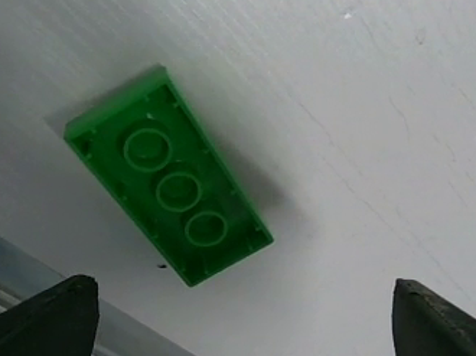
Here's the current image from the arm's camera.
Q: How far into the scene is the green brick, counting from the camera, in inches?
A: The depth is 6.1 in.
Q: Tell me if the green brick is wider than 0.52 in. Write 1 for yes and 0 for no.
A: 1
